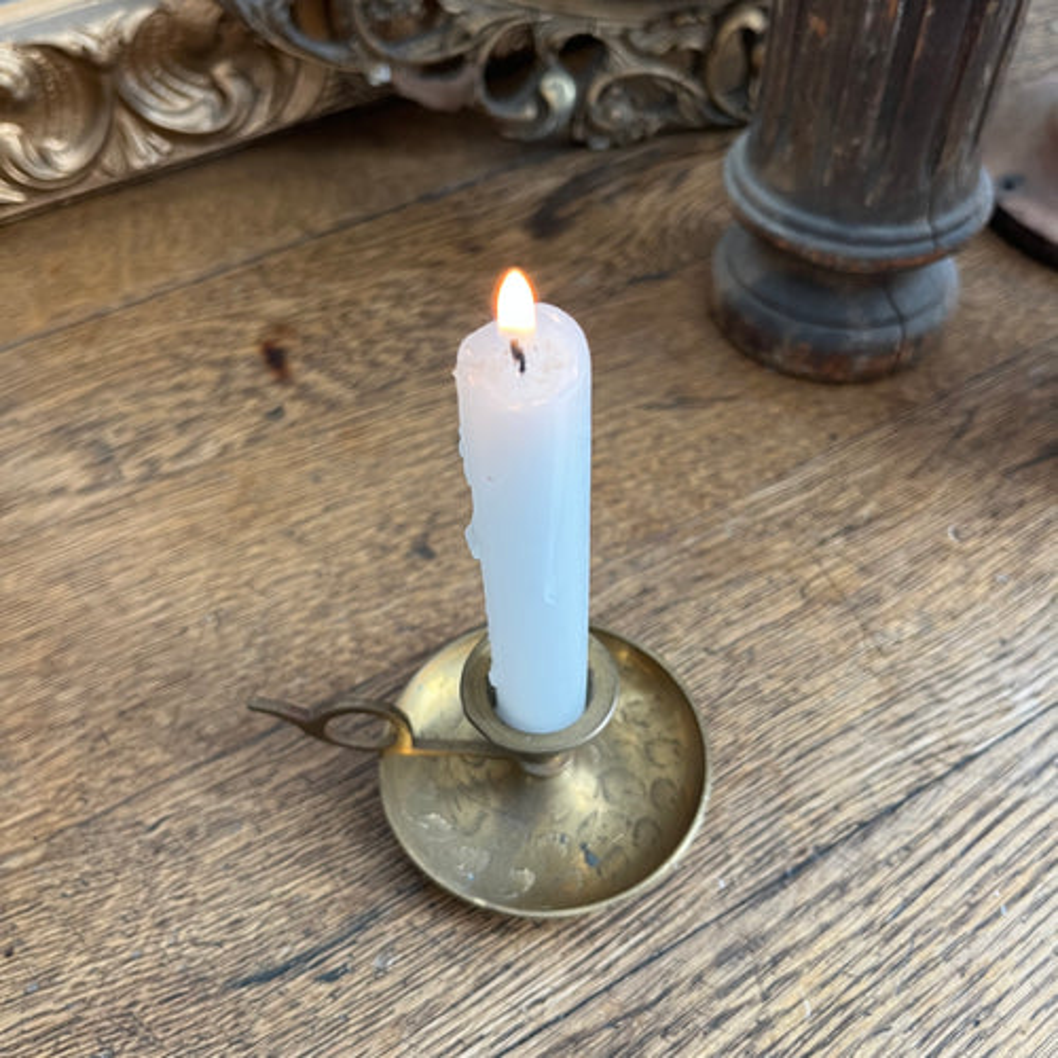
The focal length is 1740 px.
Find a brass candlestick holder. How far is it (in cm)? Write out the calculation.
Pixel: (534, 781)
Endpoints: (250, 705), (707, 798)
Size in the image = sqrt((707 - 250)**2 + (798 - 705)**2) = 466 px
True size ~ 11.8 cm
Depth = focal length * true size / size in the image = 1740 * 11.8 / 466 = 44.1 cm
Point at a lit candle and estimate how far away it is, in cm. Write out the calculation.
Pixel: (532, 500)
Endpoints: (519, 271), (540, 728)
Size in the image = sqrt((540 - 519)**2 + (728 - 271)**2) = 457 px
True size ~ 9.4 cm
Depth = focal length * true size / size in the image = 1740 * 9.4 / 457 = 35.8 cm
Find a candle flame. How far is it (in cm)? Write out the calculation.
Pixel: (515, 303)
Endpoints: (513, 269), (517, 333)
Size in the image = sqrt((517 - 513)**2 + (333 - 269)**2) = 64 px
True size ~ 1.2 cm
Depth = focal length * true size / size in the image = 1740 * 1.2 / 64 = 32.6 cm
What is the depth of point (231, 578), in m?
0.51
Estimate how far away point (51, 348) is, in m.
0.58
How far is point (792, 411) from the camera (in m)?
0.56
